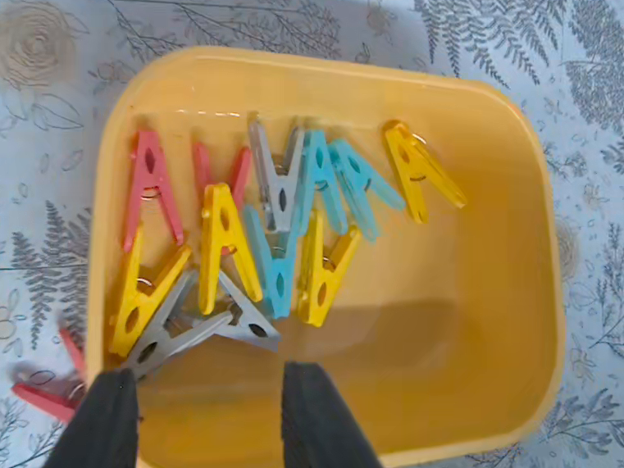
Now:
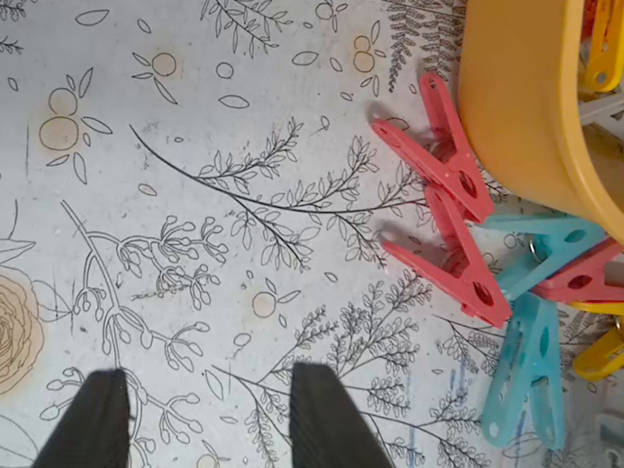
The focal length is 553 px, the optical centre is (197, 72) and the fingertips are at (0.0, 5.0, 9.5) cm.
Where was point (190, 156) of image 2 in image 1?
out of view
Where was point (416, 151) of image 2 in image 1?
[48, 408]
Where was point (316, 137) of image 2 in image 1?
out of view
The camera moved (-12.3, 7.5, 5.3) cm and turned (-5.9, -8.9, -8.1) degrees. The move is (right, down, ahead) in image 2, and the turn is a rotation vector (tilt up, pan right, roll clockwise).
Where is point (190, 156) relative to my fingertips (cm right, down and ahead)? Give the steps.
In image 1: out of view, so can't triangulate
Estimated depth ≈ 19.6 cm
Right of the camera ≈ -0.2 cm
Down from the camera ≈ 2.8 cm
From the fingertips = (right, down, depth) - fingertips = (-0.2, 2.8, 19.6) - (0.0, 5.0, 9.5) = (-0.2, -2.2, 10.1) cm
Between the fingers? no
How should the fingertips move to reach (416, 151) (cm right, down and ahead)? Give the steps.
In image 1: (48, 408)
Lens distortion: small
With the camera's turn undone = (48, 408) rotated by (5.9, 8.9, 8.1) degrees = (104, 309)
Parallax in x = 104 - 416 = -312 px
Pixels from centre = 104 - 197 = -93 px
Depth = (focal length * move right - pixels from centre * move ahead) / parallax = (553 * (-12.3) - (-93) * 5.3) / (-312) = (-6801.9 - (-492.9)) / (-312) = -6309 / (-312) = 20.2 cm
Right of the camera ≈ 8.0 cm
Down from the camera ≈ 2.7 cm
From the fingertips = (right, down, depth) - fingertips = (8.0, 2.7, 20.2) - (0.0, 5.0, 9.5) = (8.0, -2.3, 10.7) cm
Between the fingers? no
